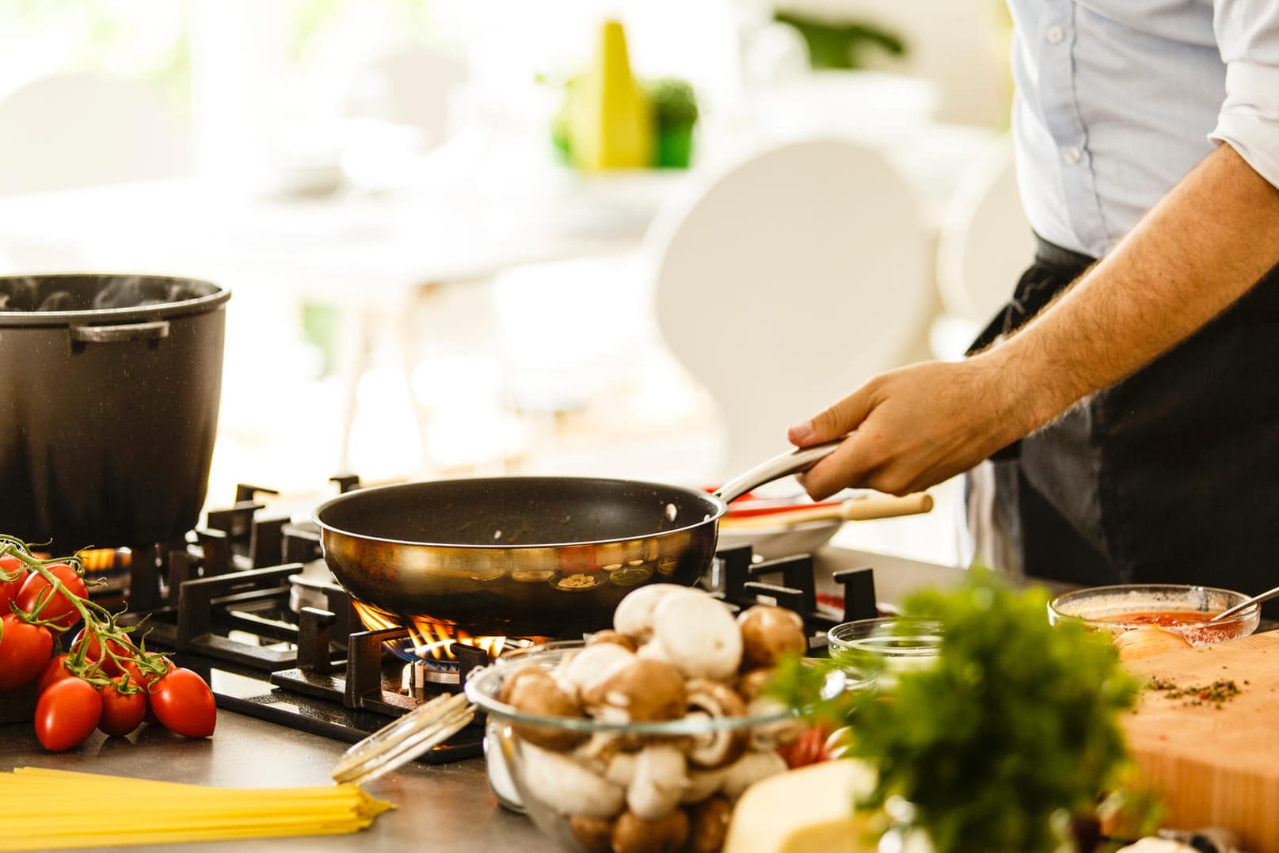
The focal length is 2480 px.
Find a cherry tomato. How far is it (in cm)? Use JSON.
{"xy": [66, 714], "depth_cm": 140.2}
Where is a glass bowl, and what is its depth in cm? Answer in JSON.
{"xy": [1155, 609], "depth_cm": 155.8}
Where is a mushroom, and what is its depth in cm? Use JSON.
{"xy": [637, 692], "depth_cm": 115.8}
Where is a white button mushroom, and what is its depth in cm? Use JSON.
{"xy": [568, 784], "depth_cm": 118.2}
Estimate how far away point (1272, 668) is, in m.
1.348
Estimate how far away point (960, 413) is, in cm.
168.1
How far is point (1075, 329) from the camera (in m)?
1.702
